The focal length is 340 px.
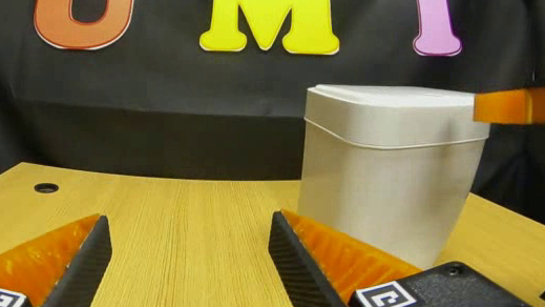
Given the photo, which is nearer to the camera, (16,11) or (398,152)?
(398,152)

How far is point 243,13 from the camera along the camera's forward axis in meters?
0.706

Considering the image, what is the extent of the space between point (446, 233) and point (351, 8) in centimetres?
62.7

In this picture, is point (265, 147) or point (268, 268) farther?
point (265, 147)

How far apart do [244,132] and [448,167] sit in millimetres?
515

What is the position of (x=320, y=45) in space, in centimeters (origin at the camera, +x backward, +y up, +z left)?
(-75.1, 27.9, -12.2)

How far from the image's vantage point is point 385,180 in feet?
1.058

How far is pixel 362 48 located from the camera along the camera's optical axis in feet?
2.512

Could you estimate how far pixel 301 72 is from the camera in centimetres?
76.2

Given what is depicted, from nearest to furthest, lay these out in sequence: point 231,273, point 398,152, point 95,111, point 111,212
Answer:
point 398,152 → point 231,273 → point 111,212 → point 95,111

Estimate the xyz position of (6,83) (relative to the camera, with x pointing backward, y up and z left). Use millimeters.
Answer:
(-614, 162, 640)

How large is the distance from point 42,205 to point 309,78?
25.39 inches

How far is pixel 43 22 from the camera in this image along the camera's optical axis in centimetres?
61.0

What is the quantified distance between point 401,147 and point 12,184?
69.9 centimetres

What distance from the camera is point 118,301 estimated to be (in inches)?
12.82

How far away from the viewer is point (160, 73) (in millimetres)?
704

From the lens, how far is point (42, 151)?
693 millimetres

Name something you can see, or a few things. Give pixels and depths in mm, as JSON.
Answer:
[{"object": "wooden table", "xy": [176, 283], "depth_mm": 387}]
